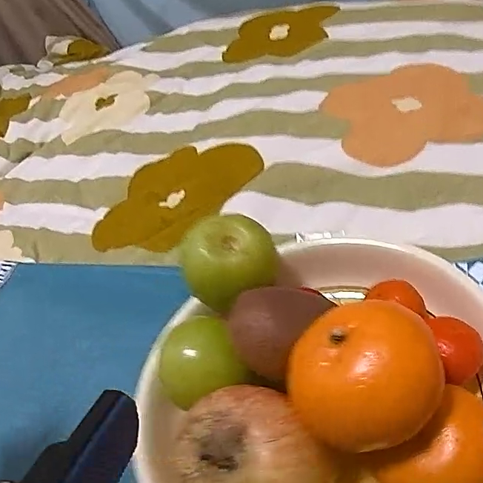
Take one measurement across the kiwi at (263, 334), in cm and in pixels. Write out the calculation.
Actual size ≈ 4.2 cm
Edge pixels: (244, 364), (294, 288)
Apparent size = √((294 - 244)² + (364 - 288)²) = 91 px
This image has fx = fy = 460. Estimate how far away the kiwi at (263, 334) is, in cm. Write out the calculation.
Distance from the camera = focal length × actual size / apparent size = 460 × 4.2 / 91 = 21.2 cm
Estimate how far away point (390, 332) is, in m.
0.157
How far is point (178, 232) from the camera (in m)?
0.631
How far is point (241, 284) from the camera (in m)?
0.221
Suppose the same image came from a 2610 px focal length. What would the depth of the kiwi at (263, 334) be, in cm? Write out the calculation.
Distance from the camera = focal length × actual size / apparent size = 2610 × 4.2 / 91 = 120.5 cm
